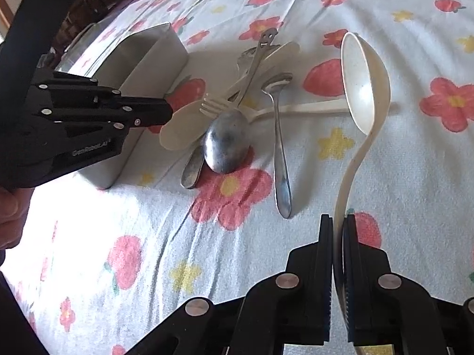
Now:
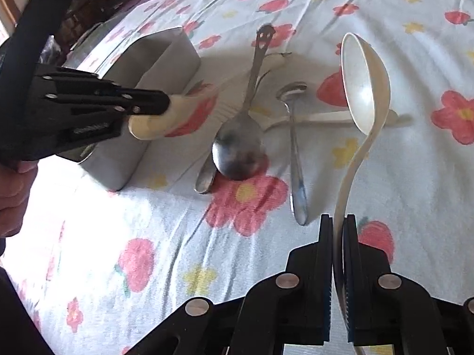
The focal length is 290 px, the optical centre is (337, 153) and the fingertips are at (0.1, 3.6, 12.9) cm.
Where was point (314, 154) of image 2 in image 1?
[299, 145]
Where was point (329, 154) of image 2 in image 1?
[314, 144]
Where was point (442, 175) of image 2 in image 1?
[432, 164]
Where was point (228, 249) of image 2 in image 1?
[212, 244]
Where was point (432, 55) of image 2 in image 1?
[422, 43]
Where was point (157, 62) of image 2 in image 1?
[145, 59]
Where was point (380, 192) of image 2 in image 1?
[367, 182]
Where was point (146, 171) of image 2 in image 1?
[134, 168]
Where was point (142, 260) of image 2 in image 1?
[130, 257]
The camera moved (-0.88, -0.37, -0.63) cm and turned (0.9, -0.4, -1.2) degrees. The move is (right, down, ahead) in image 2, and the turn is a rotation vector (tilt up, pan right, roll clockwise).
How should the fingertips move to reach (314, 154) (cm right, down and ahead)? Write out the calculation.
Same point in image 1: (299, 145)
Lens distortion: small
Corrected for the turn = (299, 145) rotated by (-0.9, 0.4, 1.2) degrees = (301, 149)
Shift in x = 301 - 314 = -13 px
Pixels from centre = 301 - 337 = -36 px
Depth = (focal length × move right - pixels from centre × move ahead) / shift = (290 × (-0.88) - (-36) × (-0.63)) / (-13) = (-255.2 - 22.68) / (-13) = -277.88 / (-13) = 21.4 cm
Right of the camera = (x - centre x) × depth / focal length = (314 - 337) × 21.4 / 290 = -1.7 cm
Down from the camera = (y - centre y) × depth / focal length = (154 - 153) × 21.4 / 290 = 0.1 cm
Offset = (right, down, depth) - fingertips = (-1.7, 0.1, 21.4) - (0.1, 3.6, 12.9) = (-1.8, -3.5, 8.5) cm
Between the fingers? no
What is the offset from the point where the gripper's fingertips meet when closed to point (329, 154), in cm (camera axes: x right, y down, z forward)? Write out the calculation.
Same point in image 1: (314, 144)
Lens distortion: small
Corrected for the turn = (314, 144) rotated by (-0.9, 0.4, 1.2) degrees = (316, 148)
Shift in x = 316 - 329 = -13 px
Pixels from centre = 316 - 337 = -21 px
Depth = (focal length × move right - pixels from centre × move ahead) / shift = (290 × (-0.88) - (-21) × (-0.63)) / (-13) = (-255.2 - 13.23) / (-13) = -268.43 / (-13) = 20.6 cm
Right of the camera = (x - centre x) × depth / focal length = (329 - 337) × 20.6 / 290 = -0.6 cm
Down from the camera = (y - centre y) × depth / focal length = (154 - 153) × 20.6 / 290 = 0.1 cm
Offset = (right, down, depth) - fingertips = (-0.6, 0.1, 20.6) - (0.1, 3.6, 12.9) = (-0.7, -3.5, 7.7) cm
Between the fingers? no
